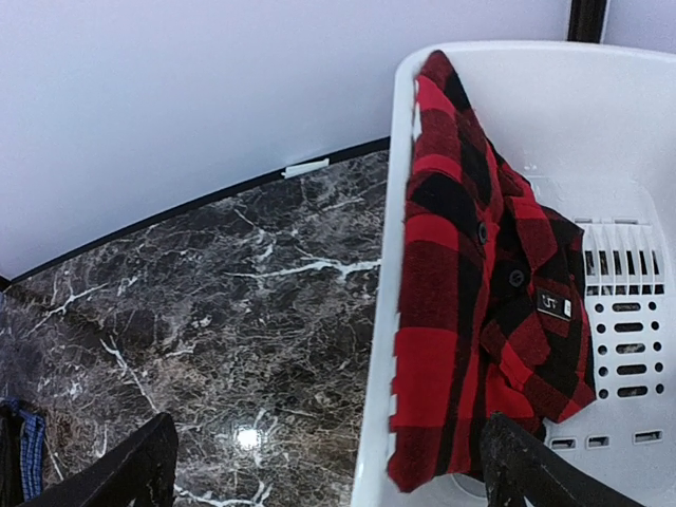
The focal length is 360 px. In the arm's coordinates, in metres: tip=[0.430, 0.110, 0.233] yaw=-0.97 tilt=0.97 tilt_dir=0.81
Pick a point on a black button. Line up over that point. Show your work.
Black button: pixel (482, 231)
Spot straight below the gripper: (367, 435)
Offset right in the image ≈ 0.065 m
Offset up in the image ≈ 0.101 m
Image right, in the arm's axes = (cos(yaw), sin(yaw)) = (cos(-0.97), sin(-0.97)) = (0.565, -0.825)
Image up, in the arm's axes = (-sin(yaw), cos(yaw)) = (0.825, 0.565)
Move = offset right × image right + offset up × image up = 0.065 × (0.565, -0.825) + 0.101 × (0.825, 0.565) = (0.120, 0.003) m
Target = tip + move = (0.430, 0.110) + (0.120, 0.003) = (0.550, 0.113) m
Length of the move = √(0.120² + 0.003²) = 0.120 m
Already lined up (within 0.02 m)? 0.120 ≥ 0.02, so no
